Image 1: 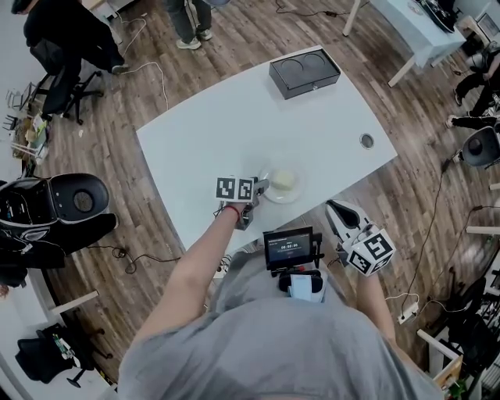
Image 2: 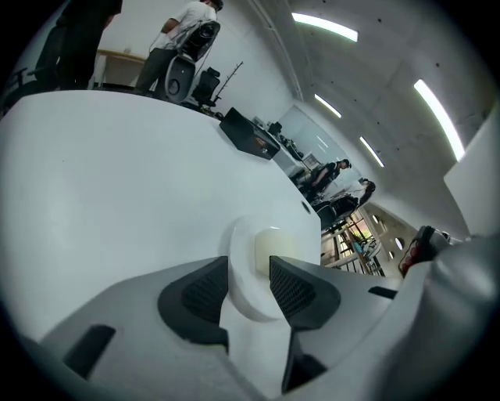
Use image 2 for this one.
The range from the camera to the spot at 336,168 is 2.00 m.
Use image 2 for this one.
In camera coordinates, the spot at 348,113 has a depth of 2.92 m.
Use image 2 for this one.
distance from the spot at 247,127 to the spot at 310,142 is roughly 4.76 m
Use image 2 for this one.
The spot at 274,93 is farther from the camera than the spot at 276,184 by 2.92 m.
